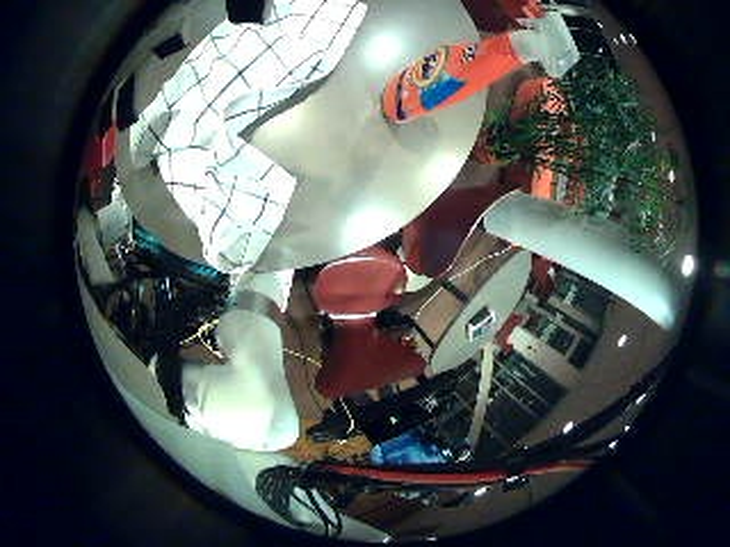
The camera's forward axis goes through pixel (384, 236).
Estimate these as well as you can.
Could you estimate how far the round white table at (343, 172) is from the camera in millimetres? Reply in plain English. The camera is separated from the round white table at (343, 172) by 267 millimeters.
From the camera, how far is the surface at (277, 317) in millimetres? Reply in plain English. Relative to the camera, the surface at (277, 317) sits at a depth of 206 millimeters.
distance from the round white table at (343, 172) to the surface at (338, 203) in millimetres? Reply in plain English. The direct distance between the round white table at (343, 172) and the surface at (338, 203) works out to 54 millimeters.
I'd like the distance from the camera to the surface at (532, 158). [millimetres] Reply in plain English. From where the picture was taken, the surface at (532, 158) is about 922 millimeters away.
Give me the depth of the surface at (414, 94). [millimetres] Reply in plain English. The surface at (414, 94) is at a depth of 184 millimeters.
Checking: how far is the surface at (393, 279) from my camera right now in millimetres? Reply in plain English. By my estimate, the surface at (393, 279) is 878 millimeters from the camera.
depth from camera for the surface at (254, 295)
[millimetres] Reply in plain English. The estimated depth of the surface at (254, 295) from the camera is 200 millimeters.
